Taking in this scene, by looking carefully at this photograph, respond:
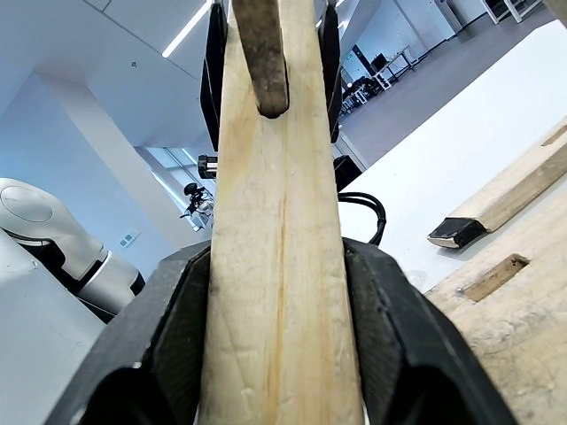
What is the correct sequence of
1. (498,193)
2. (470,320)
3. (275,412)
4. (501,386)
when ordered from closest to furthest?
(275,412)
(501,386)
(470,320)
(498,193)

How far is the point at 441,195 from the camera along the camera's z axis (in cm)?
32.3

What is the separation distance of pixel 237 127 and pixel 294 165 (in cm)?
2.7

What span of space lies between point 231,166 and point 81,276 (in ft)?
0.868

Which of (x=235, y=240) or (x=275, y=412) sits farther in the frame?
(x=235, y=240)

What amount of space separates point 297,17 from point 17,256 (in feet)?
0.900

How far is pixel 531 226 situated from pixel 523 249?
0.79 inches

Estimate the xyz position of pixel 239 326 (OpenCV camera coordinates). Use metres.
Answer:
(-0.011, 0.026, 0.073)

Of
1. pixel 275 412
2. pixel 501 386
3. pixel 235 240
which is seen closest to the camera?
pixel 275 412

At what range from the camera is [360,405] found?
0.209ft

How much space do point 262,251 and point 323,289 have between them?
0.070 feet

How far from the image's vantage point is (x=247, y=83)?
105 millimetres

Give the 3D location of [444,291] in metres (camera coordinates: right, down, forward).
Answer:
(0.107, 0.040, 0.175)

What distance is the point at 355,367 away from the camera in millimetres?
67

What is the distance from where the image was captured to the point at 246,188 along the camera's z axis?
0.091 m

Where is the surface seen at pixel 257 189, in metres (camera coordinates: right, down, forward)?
(-0.008, -0.014, 0.090)

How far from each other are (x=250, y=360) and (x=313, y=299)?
0.022 meters

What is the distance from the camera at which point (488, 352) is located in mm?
127

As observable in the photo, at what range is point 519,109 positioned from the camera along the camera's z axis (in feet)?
1.101

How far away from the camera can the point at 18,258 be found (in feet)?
0.724

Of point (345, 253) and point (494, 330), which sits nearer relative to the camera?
point (345, 253)

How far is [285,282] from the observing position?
77mm

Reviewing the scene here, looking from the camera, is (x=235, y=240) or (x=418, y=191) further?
(x=418, y=191)
